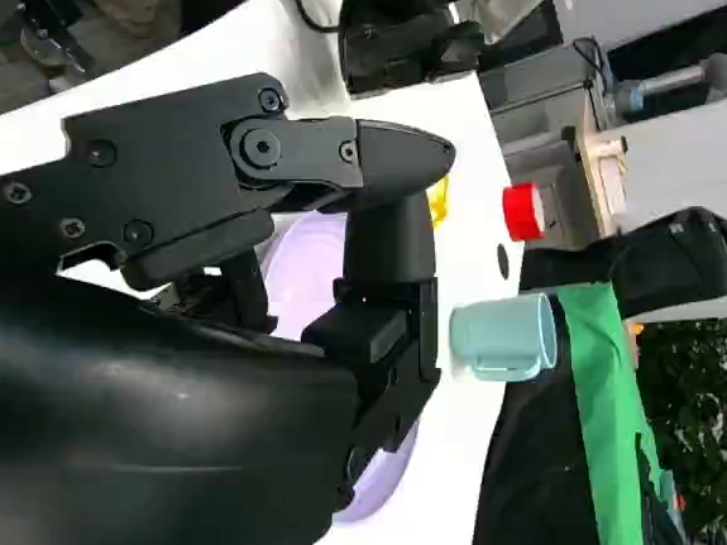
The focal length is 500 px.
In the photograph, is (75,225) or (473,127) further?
(473,127)

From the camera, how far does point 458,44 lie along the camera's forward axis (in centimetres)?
28.4

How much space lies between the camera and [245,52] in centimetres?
30.2

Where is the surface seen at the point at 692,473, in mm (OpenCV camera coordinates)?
(2237, 1371, 3355)

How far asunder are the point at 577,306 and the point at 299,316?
0.962 metres

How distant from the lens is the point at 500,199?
2.499 ft

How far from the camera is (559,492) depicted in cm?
84.9

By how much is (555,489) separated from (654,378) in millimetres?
3218

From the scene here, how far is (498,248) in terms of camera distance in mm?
719

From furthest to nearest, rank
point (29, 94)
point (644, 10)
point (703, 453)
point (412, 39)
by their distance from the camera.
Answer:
1. point (703, 453)
2. point (644, 10)
3. point (29, 94)
4. point (412, 39)

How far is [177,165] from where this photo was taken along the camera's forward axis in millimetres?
72

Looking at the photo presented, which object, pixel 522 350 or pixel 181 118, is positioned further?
pixel 522 350

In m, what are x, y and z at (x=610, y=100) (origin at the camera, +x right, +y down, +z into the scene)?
(0.911, -0.637, 1.811)

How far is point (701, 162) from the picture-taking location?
5.463ft

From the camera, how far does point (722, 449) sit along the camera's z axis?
328.3 centimetres

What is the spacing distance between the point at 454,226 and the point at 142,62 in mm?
427

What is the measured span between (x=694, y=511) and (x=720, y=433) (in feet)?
1.820
